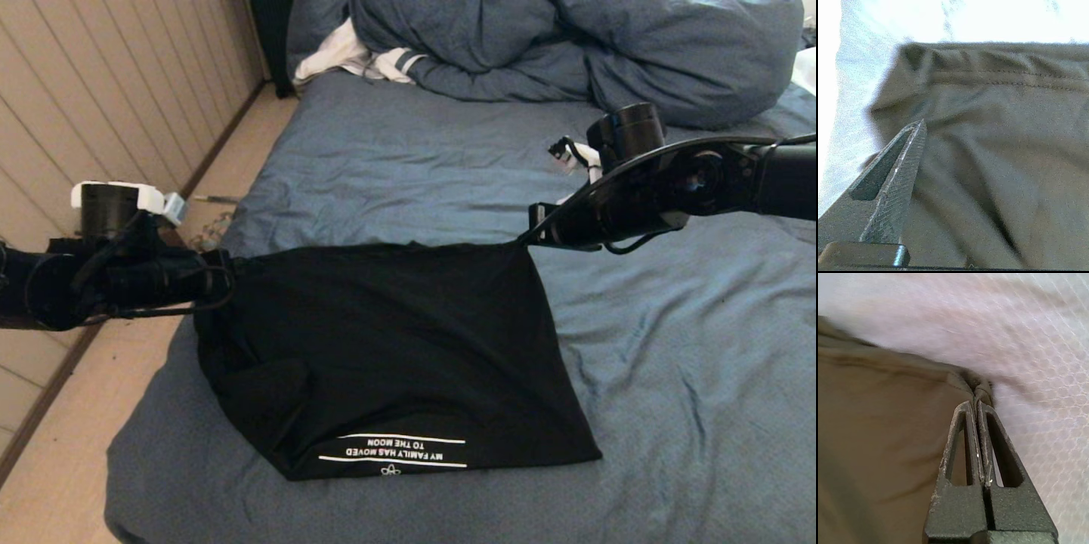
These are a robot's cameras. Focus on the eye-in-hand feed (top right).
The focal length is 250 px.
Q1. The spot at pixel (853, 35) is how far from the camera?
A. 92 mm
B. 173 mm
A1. B.

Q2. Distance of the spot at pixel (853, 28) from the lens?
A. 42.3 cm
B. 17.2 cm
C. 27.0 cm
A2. B.

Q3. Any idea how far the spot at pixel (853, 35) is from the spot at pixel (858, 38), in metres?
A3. 0.004 m

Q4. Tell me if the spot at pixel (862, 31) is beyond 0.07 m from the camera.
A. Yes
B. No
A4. A.

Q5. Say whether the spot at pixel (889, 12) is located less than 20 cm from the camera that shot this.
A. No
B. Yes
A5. B.

